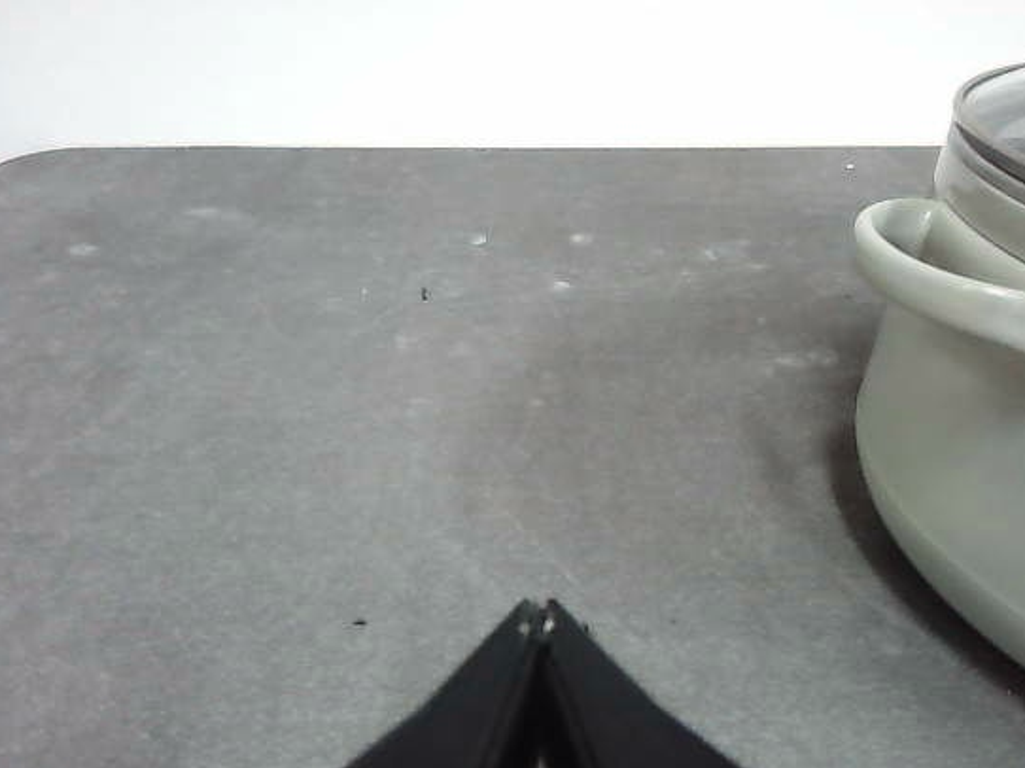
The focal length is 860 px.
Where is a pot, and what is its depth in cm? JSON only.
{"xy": [991, 407], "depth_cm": 22.5}
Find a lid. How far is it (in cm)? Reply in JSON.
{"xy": [1008, 104], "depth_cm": 26.0}
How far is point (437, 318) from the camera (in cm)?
45.3
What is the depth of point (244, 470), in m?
0.341
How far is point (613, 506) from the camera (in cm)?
32.5
